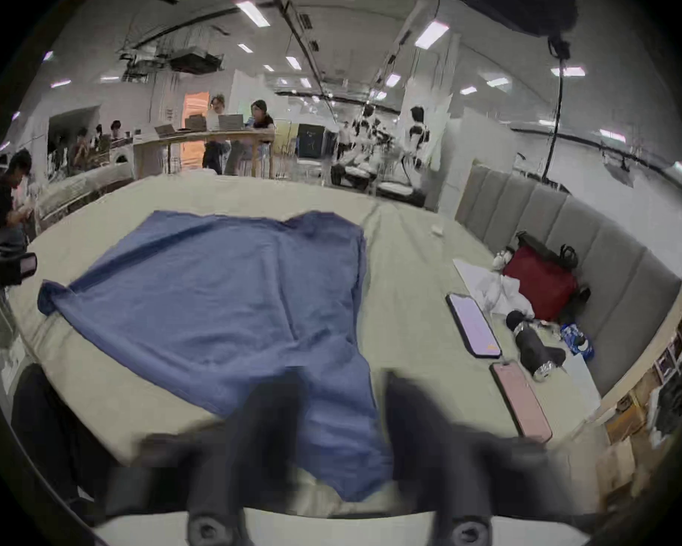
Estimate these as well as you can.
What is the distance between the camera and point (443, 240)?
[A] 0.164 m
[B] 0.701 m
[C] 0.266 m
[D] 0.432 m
[B]
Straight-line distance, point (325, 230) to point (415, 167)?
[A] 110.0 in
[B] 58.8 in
[A]
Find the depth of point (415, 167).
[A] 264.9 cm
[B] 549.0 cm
[A]
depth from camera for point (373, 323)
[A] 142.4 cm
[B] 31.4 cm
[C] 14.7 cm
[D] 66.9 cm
[B]
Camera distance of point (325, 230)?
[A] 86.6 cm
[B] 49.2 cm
[B]
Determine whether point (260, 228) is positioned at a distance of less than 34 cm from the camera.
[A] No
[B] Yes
[A]
